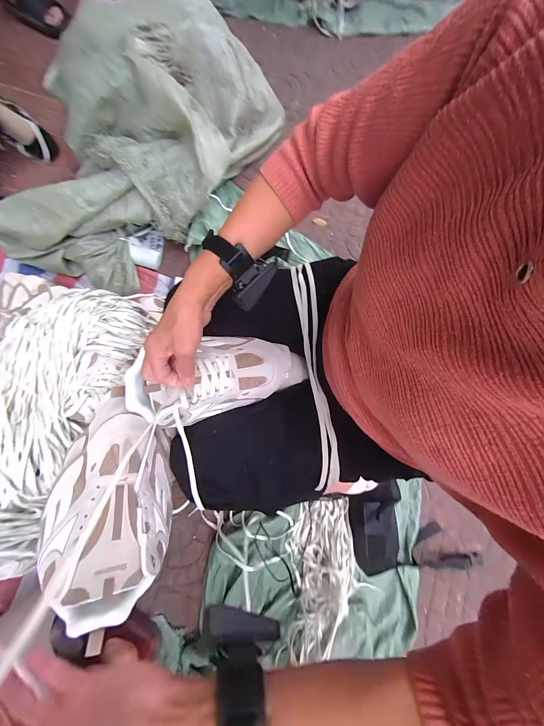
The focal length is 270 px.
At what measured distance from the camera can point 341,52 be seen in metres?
0.962

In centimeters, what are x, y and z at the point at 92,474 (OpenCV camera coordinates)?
(-24.4, 14.6, 37.7)

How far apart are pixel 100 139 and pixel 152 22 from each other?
299mm

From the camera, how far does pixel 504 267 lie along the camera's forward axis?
159 millimetres

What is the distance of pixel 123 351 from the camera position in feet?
1.776

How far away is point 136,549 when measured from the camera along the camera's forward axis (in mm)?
372

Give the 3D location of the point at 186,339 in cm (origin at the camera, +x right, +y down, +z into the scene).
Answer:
(-9.8, -3.1, 30.5)

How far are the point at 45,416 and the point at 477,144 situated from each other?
2.128 ft

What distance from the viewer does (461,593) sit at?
2.428 ft

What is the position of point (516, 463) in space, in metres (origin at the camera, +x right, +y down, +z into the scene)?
(0.148, 0.058, 0.173)

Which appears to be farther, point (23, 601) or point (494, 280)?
point (23, 601)

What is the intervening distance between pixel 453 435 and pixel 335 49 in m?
1.508

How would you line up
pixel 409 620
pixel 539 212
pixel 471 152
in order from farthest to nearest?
pixel 409 620 > pixel 471 152 > pixel 539 212

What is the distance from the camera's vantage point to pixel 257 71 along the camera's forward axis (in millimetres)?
762

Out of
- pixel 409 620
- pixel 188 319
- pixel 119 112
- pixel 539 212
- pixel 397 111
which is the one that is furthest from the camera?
pixel 409 620

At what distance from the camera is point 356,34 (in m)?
0.967

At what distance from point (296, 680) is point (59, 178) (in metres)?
1.240

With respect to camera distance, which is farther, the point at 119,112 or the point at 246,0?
the point at 246,0

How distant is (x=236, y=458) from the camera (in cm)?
41.2

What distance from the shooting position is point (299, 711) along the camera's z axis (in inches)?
8.71

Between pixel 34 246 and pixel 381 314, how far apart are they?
891mm

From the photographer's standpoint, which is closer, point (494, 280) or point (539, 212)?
point (539, 212)

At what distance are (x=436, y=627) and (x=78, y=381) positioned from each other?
3.180 ft
